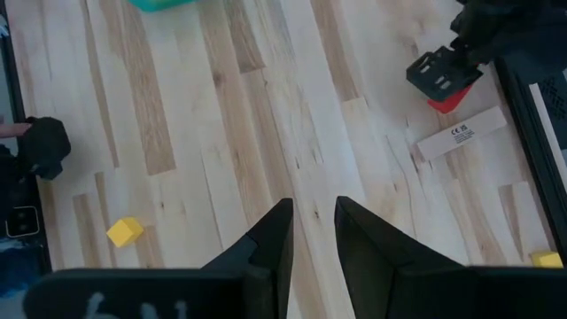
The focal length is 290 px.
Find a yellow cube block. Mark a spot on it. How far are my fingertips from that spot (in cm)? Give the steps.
Where the fingertips would meet: pixel (314, 210), depth: about 10.9 cm
Yellow cube block: pixel (127, 229), depth: about 41.0 cm
Forward = object depth - fingertip depth = 41.0 - 10.9 = 30.1 cm
Right of the fingertips: about -23.8 cm
Down from the fingertips: about 8.0 cm
Distance = sqrt(forward^2 + right^2 + down^2) = sqrt(30.1^2 + (-23.8)^2 + 8.0^2) = 39.2 cm
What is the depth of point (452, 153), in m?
0.405
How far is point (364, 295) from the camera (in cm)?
7.7
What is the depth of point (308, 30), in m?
0.437
